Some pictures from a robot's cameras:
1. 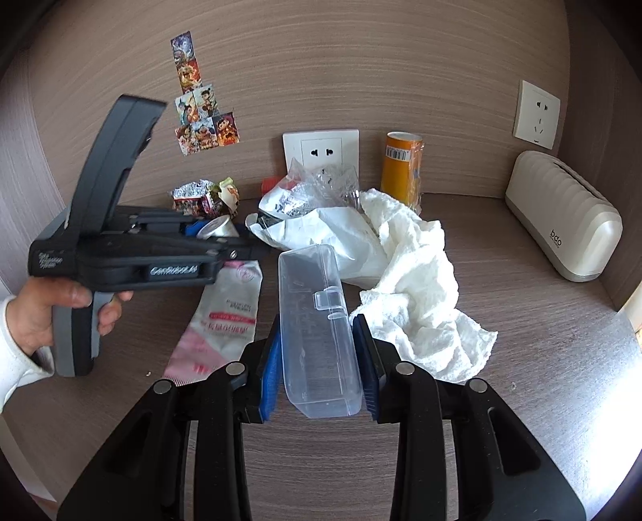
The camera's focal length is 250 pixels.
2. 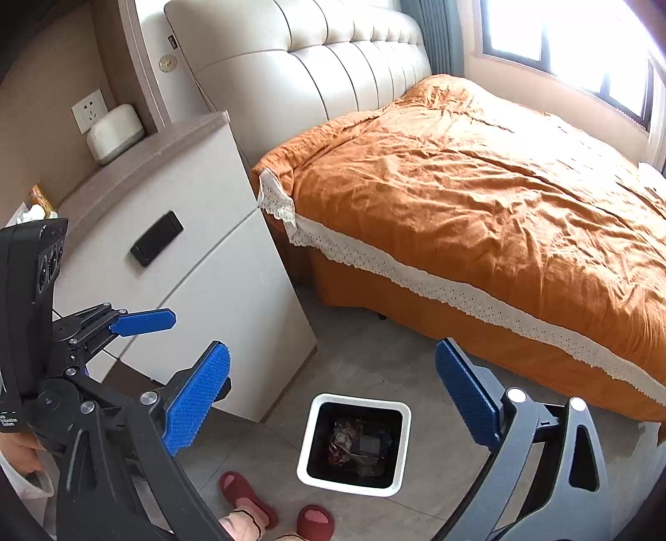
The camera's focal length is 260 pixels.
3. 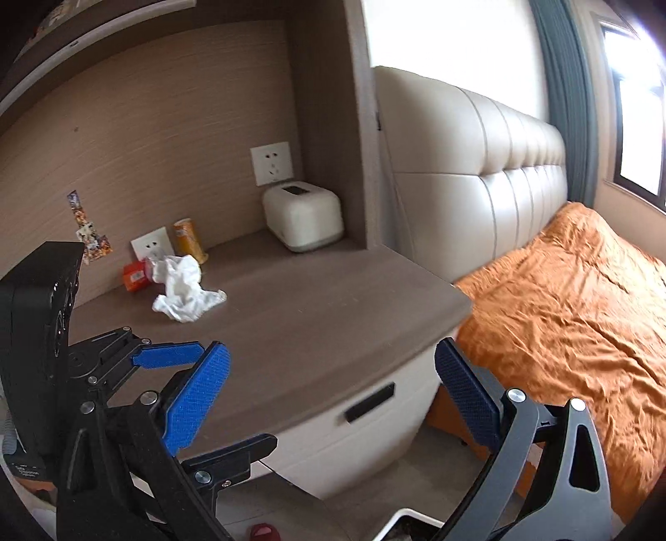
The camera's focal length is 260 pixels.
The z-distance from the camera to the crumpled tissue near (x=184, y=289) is 35.0 cm.
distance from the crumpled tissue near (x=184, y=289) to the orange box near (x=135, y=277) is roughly 15.4 cm
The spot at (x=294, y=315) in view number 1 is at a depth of 10.7 cm.
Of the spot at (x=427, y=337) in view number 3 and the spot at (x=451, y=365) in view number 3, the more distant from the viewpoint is the spot at (x=427, y=337) in view number 3.
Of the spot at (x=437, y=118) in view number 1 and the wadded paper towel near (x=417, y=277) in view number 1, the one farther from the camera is the spot at (x=437, y=118) in view number 1.
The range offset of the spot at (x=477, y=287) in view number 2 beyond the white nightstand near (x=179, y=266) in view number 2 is 15.2 cm.
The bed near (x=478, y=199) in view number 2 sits 49.7 cm from the camera.
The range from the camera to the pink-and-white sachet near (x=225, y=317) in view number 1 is 17.1 cm.
